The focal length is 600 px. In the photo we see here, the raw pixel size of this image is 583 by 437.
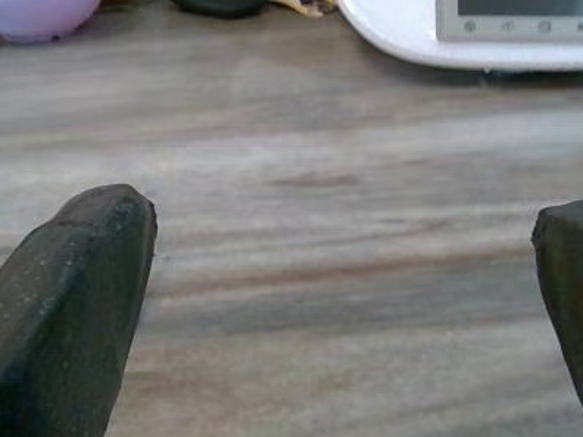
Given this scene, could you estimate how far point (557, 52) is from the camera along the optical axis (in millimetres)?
394

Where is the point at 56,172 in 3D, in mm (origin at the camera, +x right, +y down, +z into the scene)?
(-125, -24, 312)

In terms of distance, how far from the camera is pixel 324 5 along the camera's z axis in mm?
597

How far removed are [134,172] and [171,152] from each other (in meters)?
0.028

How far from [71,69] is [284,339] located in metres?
0.330

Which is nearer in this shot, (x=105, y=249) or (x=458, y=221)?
(x=105, y=249)

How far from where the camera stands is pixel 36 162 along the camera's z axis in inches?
12.70

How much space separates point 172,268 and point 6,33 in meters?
0.362

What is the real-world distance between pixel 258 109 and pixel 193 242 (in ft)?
0.490

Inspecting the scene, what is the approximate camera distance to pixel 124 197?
9.2cm

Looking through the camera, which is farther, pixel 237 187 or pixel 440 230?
pixel 237 187

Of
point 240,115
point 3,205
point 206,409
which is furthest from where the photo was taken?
point 240,115

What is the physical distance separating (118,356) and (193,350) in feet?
0.409

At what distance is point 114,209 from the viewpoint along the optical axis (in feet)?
0.283

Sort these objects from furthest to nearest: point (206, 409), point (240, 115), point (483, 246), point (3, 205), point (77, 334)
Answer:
point (240, 115) > point (3, 205) > point (483, 246) > point (206, 409) > point (77, 334)

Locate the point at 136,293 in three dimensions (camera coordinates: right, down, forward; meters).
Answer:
(-0.024, 0.012, 0.094)

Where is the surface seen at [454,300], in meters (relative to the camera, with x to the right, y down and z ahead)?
(0.061, 0.031, 0.228)

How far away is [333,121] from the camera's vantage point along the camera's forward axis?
367 millimetres

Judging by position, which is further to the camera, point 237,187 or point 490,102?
point 490,102

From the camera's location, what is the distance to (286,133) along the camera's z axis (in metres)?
0.352

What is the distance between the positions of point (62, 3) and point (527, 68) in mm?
368

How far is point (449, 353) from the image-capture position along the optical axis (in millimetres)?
207

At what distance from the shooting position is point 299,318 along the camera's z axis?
0.724 feet
